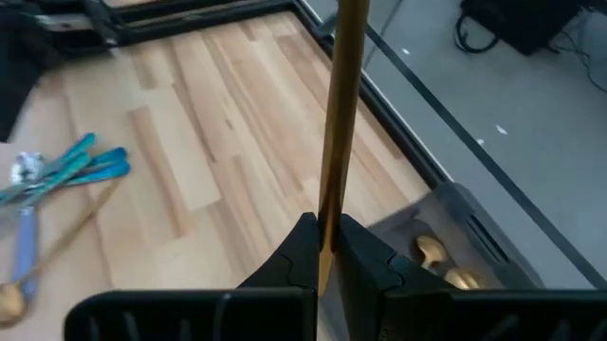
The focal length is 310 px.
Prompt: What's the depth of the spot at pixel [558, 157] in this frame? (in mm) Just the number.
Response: 1592

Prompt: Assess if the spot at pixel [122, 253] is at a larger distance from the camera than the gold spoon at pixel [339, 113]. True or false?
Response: true

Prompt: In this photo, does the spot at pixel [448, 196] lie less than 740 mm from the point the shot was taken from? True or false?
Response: true

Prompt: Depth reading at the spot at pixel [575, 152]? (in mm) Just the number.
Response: 1626

